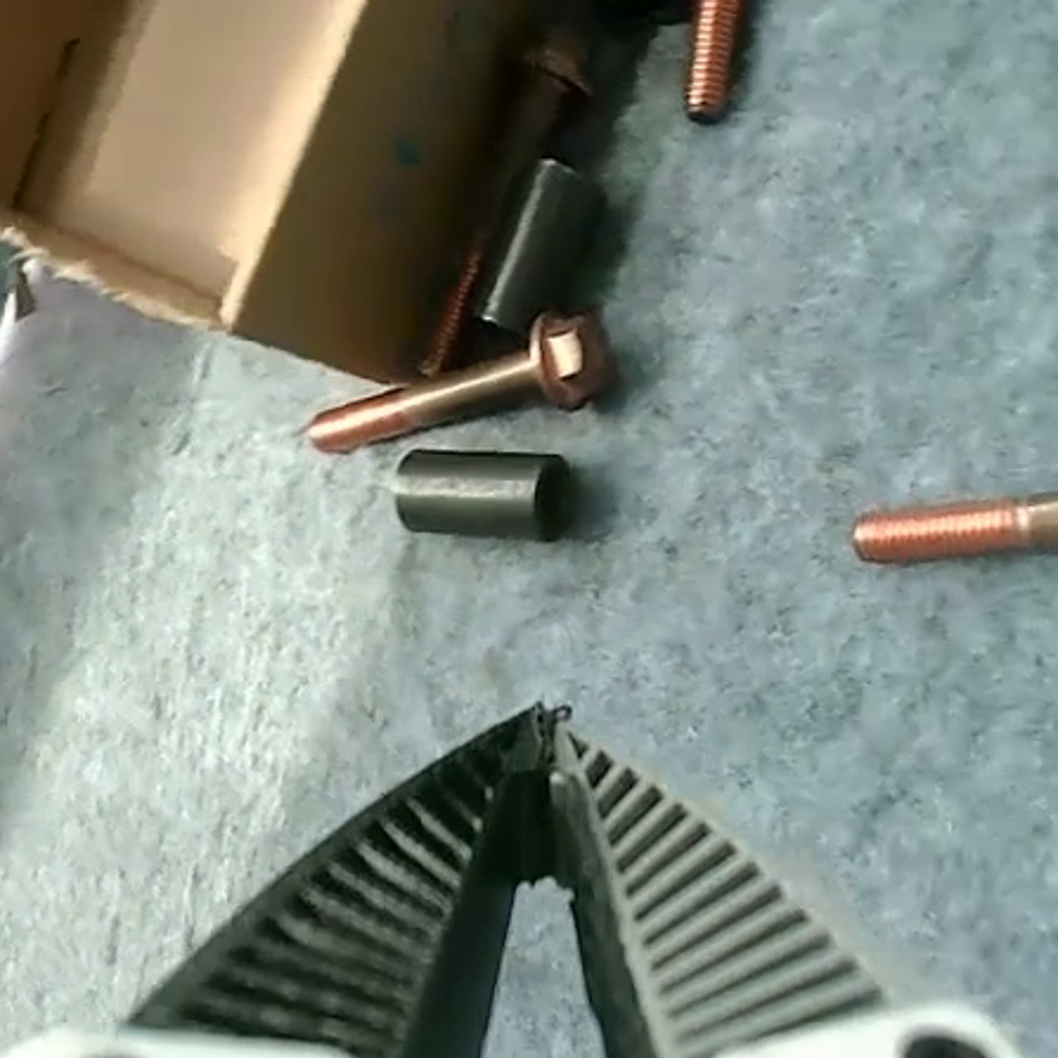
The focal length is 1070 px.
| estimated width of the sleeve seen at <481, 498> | 1.7 centimetres |
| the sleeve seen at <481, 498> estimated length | 3.8 centimetres |
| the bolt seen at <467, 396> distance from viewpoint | 22.4 centimetres |
